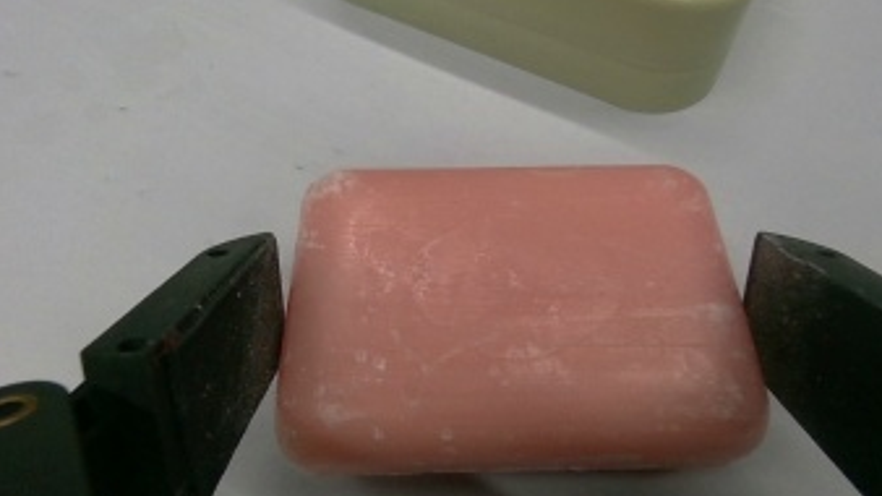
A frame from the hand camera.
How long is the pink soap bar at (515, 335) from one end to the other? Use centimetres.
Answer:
6.6
